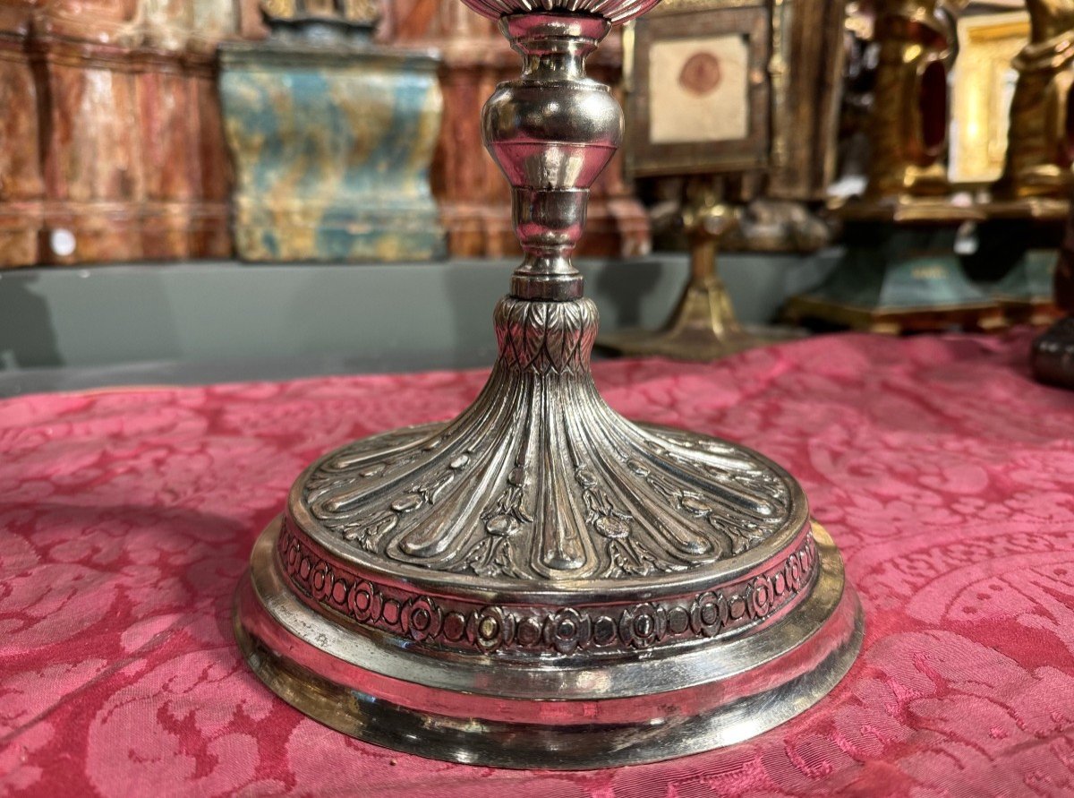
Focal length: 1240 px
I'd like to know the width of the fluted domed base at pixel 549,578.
14.0 cm or so.
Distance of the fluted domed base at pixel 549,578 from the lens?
Roughly 28.2 cm from the viewpoint.
